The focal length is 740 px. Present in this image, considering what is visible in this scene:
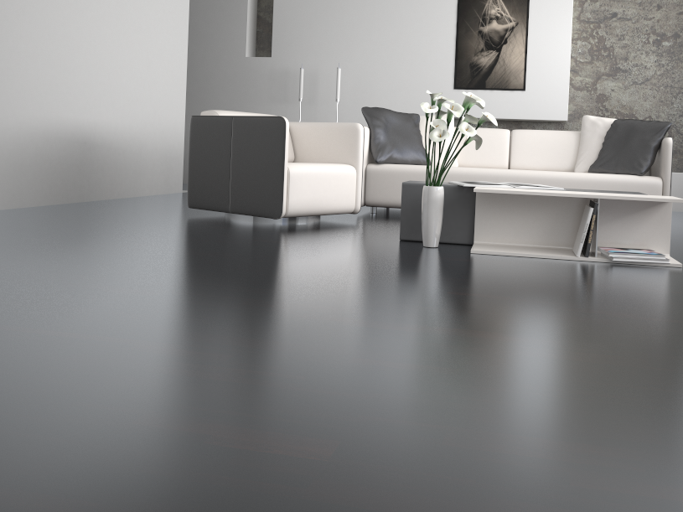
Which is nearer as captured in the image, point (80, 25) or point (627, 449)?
point (627, 449)

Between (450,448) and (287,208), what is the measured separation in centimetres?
326

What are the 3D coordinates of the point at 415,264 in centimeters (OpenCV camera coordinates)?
(32, 3, 318)

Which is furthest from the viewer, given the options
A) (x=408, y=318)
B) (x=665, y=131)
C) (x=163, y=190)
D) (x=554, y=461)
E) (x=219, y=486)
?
(x=163, y=190)

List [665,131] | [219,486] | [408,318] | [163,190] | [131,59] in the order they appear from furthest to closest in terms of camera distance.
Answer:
[163,190] → [131,59] → [665,131] → [408,318] → [219,486]

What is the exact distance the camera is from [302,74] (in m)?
7.86

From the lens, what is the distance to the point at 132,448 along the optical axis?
1204 mm

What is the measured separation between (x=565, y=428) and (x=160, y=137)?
19.0 ft

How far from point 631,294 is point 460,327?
93 cm

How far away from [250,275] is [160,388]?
1293 millimetres

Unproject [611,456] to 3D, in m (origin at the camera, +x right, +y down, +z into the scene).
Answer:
(0.44, 0.32, 1.23)

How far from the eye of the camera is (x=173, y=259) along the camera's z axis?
307 cm

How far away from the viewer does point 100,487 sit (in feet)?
3.52

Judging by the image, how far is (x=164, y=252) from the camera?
3241 mm

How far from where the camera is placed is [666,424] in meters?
1.38

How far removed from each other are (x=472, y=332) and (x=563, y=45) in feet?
20.0

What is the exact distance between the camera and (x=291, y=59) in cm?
810

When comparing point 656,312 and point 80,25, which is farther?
point 80,25

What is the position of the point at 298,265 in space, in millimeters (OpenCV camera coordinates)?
(-173, 35, 3040)

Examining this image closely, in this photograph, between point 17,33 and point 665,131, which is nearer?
point 17,33

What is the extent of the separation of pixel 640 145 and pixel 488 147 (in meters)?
1.18

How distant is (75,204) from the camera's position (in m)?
5.42

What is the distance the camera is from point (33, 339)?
5.91ft
